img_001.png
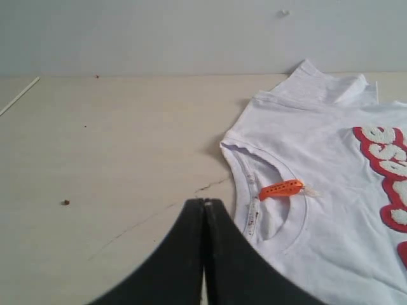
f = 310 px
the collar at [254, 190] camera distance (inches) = 14.8
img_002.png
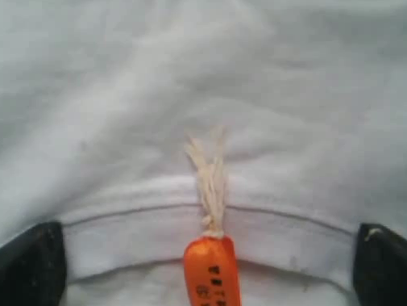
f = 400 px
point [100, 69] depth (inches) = 4.3
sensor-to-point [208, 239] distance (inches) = 4.2
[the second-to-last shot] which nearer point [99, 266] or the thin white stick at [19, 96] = point [99, 266]
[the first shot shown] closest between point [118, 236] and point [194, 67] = point [118, 236]
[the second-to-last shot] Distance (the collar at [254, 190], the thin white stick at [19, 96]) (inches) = 19.5
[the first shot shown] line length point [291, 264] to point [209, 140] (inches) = 8.7
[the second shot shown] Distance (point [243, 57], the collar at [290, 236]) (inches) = 2.2
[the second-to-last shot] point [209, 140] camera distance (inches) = 18.4
